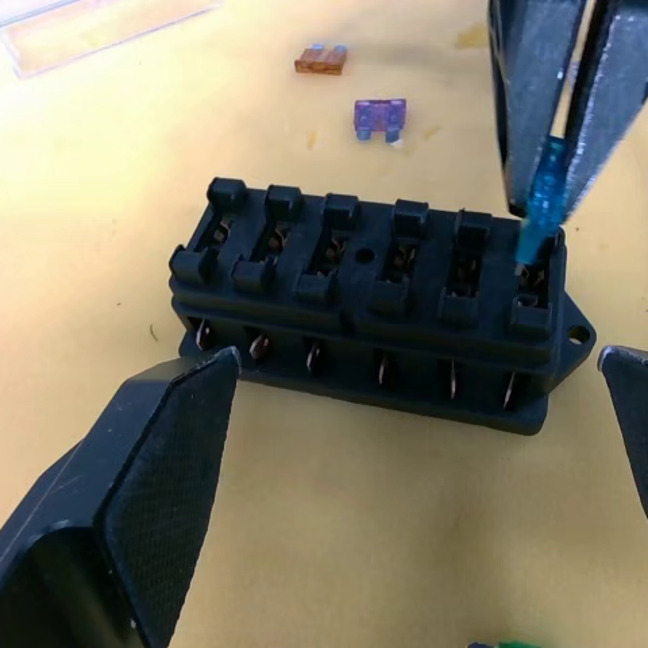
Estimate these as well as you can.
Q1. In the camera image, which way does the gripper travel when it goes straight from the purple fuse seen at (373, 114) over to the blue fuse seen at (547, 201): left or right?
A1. right

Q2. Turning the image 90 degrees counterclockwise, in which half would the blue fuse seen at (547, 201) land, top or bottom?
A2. top

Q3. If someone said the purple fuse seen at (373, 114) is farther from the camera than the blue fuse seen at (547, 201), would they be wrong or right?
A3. right

